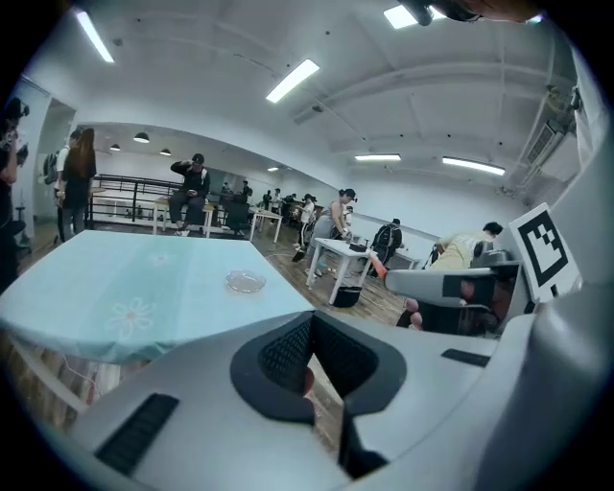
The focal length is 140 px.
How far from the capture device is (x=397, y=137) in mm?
2453

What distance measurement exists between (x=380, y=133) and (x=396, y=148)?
1.919 ft

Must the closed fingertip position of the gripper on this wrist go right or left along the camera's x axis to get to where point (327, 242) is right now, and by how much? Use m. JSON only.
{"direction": "right", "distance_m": 0.247}

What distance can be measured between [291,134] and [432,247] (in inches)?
181.09

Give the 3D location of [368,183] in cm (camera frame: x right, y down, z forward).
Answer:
(195.1, -194.1, 425.7)

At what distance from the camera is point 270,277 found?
663 millimetres

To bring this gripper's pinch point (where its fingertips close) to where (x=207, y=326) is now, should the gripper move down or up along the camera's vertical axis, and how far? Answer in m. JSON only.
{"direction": "down", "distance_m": 0.166}

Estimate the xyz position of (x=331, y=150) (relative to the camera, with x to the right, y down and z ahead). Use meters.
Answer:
(0.696, -2.802, 3.846)

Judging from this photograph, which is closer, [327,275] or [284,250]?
[327,275]

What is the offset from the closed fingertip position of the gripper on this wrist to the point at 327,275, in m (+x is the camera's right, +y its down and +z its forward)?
(0.344, 0.520, 2.448)

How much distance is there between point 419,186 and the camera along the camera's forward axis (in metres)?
3.264

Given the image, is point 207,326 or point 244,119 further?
point 244,119

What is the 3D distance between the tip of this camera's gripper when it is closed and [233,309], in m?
0.412

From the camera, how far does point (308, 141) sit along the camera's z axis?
341.7cm

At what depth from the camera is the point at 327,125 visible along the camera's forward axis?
2892 mm

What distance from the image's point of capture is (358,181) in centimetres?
450.2

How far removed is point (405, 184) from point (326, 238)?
3.271 m

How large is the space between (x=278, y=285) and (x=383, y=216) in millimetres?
4214

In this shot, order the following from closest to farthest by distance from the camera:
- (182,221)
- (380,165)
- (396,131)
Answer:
1. (182,221)
2. (396,131)
3. (380,165)

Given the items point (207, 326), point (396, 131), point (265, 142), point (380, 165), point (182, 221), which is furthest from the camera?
point (380, 165)

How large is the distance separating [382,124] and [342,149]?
4.875 ft

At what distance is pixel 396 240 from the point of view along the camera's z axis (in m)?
2.958

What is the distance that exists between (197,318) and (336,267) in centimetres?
288.9

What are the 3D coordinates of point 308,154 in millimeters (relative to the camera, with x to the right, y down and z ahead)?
(11, -2438, 3592)

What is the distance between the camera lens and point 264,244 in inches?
125.69

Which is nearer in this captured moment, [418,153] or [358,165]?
[418,153]

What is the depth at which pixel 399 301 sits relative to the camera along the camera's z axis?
2195 mm
